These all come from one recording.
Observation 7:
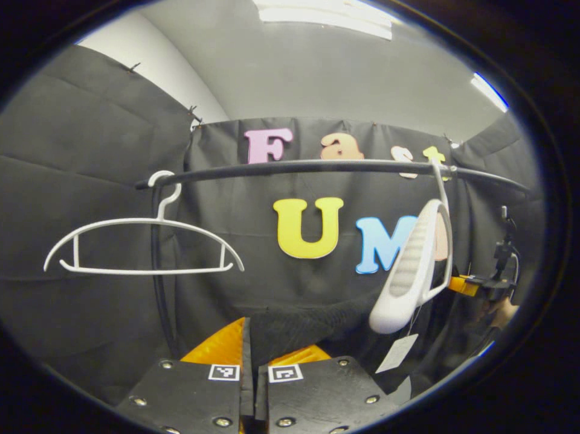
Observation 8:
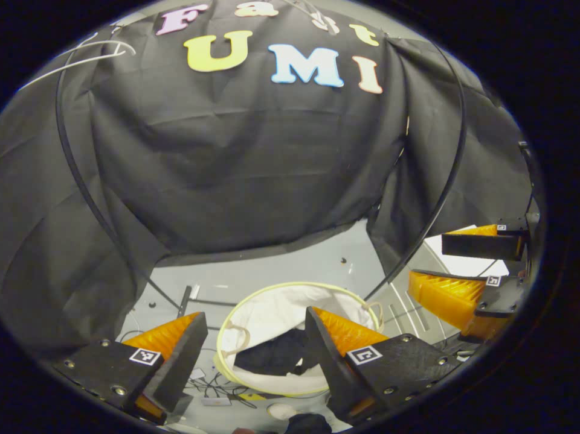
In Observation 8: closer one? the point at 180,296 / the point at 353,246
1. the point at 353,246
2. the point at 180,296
2

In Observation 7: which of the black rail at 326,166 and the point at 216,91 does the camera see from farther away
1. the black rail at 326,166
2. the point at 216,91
2

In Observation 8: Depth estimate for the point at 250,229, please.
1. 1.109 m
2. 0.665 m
1

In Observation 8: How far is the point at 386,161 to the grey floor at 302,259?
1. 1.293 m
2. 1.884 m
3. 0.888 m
3

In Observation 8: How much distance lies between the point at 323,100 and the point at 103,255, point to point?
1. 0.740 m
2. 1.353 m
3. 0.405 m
2

